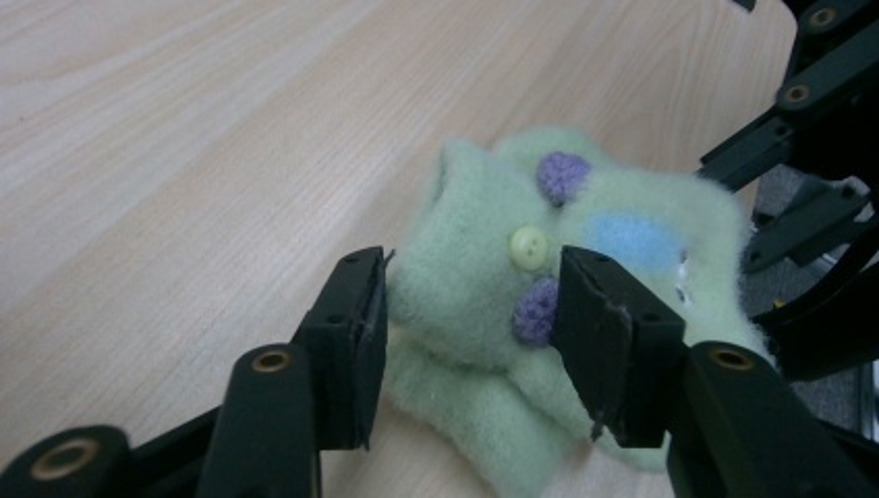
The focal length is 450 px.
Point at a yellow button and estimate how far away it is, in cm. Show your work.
Position in the image: (529, 247)
Edges: (528, 227), (528, 270)
Apparent size = 270 - 227 = 43 px
Actual size ~ 1.1 cm
Distance = focal length * actual size / apparent size = 450 * 1.1 / 43 = 11.5 cm
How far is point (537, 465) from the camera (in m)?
0.100
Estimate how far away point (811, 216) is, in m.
0.134
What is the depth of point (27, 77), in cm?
14.5
